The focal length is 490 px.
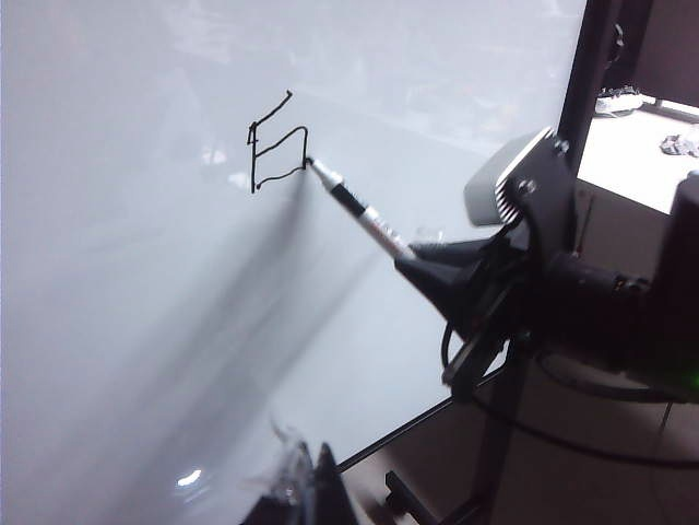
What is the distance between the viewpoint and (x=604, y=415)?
5.081 feet

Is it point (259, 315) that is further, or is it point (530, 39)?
point (530, 39)

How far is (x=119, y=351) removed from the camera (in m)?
0.350

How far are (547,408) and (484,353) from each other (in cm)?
145.9

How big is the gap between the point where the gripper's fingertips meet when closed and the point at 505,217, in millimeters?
189

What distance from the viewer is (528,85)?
0.479 meters

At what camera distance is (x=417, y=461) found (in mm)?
1402

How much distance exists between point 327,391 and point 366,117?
0.275 m

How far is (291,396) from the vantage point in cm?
47.7

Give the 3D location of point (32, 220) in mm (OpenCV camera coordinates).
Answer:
(-184, -24, 280)

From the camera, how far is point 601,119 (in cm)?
159.2

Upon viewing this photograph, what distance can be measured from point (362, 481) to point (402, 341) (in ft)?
3.095

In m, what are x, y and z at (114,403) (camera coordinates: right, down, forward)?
(-0.180, 0.102, 0.367)

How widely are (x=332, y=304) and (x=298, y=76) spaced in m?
0.204

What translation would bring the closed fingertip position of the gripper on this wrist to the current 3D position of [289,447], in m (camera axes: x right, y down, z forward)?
(-0.062, 0.151, 0.417)

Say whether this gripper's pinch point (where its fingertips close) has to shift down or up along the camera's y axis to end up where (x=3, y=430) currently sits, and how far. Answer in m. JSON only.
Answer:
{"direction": "down", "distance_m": 0.072}

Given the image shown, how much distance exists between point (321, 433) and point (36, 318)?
0.313m

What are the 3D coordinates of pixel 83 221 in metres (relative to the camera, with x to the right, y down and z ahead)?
(-0.164, -0.025, 0.297)

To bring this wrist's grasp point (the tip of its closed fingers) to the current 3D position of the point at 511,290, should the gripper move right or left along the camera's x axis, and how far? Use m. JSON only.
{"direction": "right", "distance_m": 0.098}

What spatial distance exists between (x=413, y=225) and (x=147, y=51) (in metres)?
0.271

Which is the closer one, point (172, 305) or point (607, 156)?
point (172, 305)

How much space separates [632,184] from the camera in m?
1.128

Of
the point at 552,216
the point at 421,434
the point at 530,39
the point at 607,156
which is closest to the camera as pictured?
the point at 552,216

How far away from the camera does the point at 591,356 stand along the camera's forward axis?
10.65 inches

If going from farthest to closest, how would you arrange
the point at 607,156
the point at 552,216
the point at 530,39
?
the point at 607,156 > the point at 530,39 > the point at 552,216

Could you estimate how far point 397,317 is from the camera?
522 mm

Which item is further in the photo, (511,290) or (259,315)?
(259,315)
